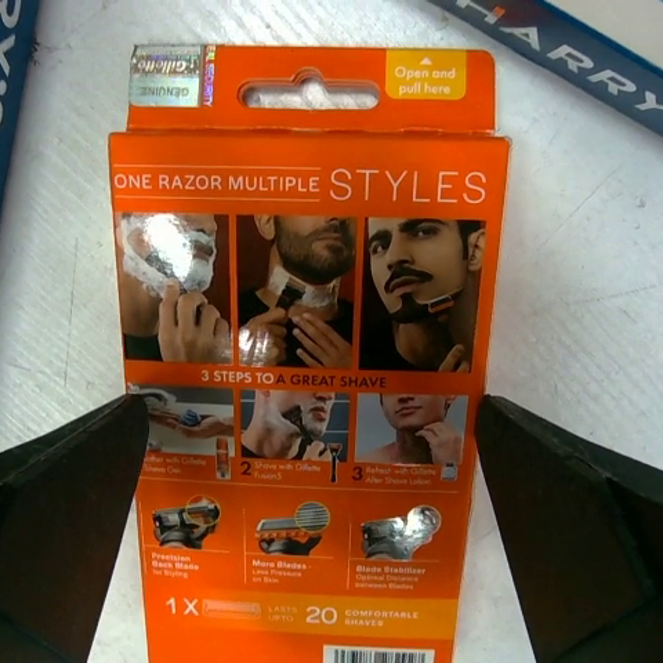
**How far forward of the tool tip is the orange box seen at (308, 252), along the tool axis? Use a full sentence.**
Only counting the approach direction, the orange box seen at (308, 252) is forward of the fingertip plane by 21 millimeters.

